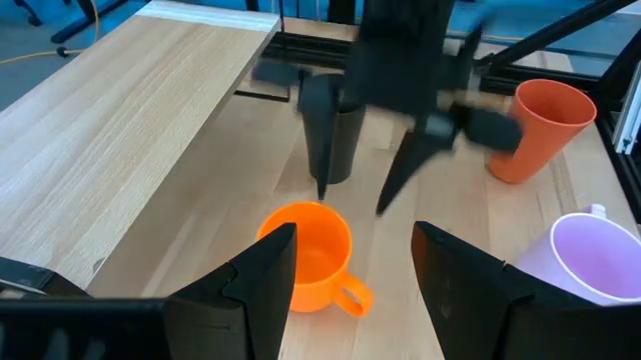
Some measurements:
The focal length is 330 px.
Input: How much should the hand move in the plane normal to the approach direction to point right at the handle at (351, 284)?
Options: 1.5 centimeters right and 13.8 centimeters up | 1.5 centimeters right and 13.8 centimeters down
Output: 1.5 centimeters right and 13.8 centimeters down
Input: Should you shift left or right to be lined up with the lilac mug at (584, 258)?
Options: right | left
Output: right
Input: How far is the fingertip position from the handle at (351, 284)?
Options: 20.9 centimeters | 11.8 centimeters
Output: 20.9 centimeters
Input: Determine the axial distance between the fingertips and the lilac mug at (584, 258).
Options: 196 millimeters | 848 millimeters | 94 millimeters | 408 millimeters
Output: 196 millimeters
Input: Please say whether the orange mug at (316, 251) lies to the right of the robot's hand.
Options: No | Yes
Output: No
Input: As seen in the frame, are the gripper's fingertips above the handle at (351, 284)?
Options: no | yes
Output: yes
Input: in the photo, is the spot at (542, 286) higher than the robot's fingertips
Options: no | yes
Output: no
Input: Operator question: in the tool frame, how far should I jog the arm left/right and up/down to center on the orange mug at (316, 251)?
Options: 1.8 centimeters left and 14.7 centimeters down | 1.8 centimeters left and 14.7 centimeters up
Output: 1.8 centimeters left and 14.7 centimeters down
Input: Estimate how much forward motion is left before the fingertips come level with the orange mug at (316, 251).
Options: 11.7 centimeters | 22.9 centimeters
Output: 22.9 centimeters
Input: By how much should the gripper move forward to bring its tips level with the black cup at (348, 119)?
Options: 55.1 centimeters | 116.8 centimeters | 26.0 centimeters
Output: 26.0 centimeters
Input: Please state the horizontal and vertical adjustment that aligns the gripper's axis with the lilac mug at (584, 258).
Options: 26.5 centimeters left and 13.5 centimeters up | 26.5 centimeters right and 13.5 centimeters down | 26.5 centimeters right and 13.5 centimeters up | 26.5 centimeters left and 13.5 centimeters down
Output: 26.5 centimeters right and 13.5 centimeters down
